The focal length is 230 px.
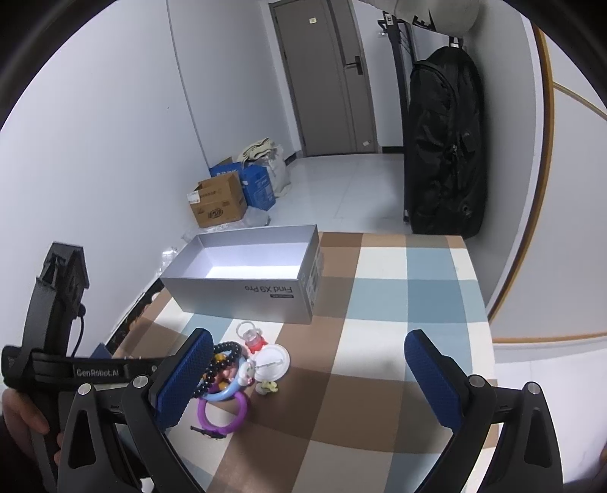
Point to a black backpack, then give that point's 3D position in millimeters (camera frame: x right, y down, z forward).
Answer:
(444, 144), at (239, -211, 326)

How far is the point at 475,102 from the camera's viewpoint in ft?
0.857

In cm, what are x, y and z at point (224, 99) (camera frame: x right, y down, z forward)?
(-60.0, -115.8, 127.2)

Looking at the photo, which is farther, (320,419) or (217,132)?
(217,132)

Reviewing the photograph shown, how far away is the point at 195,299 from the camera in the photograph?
0.821 feet

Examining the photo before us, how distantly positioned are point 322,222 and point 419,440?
1.172m

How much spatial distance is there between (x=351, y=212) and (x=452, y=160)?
941 millimetres

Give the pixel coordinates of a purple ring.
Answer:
(222, 412)

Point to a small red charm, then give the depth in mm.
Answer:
(252, 336), 216 mm

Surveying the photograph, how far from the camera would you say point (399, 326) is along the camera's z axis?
0.208 m

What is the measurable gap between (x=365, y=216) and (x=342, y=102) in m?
1.562

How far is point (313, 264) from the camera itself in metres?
0.255

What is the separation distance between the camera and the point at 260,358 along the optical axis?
207 mm

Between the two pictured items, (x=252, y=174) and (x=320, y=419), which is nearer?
(x=320, y=419)

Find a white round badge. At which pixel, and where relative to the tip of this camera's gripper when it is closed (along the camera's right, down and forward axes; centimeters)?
(271, 366), offset (-3.6, 5.8, 6.9)

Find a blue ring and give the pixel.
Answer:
[228, 393]

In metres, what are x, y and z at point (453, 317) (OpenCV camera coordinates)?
(0.143, 0.054, 0.197)

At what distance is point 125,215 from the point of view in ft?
2.604

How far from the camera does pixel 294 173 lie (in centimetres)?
203.6

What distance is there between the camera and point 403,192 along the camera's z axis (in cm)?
136.9

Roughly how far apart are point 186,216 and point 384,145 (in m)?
2.010

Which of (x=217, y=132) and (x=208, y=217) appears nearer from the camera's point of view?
(x=208, y=217)
